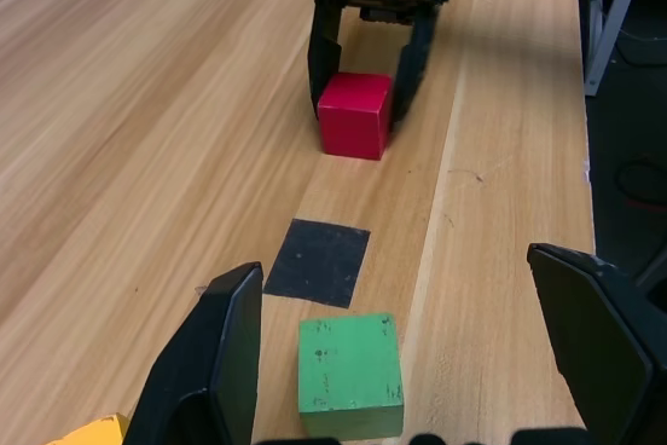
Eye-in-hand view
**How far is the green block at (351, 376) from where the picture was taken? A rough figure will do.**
about 19 centimeters

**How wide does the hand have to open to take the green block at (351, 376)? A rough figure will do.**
about 4 centimeters

